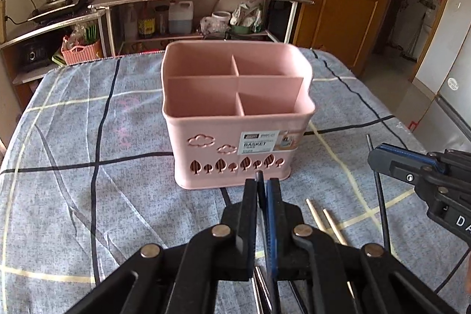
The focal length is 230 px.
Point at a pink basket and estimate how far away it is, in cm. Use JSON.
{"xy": [237, 109], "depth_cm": 24.0}
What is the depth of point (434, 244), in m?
0.228
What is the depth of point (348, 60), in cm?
176.7
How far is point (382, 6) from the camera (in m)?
1.474
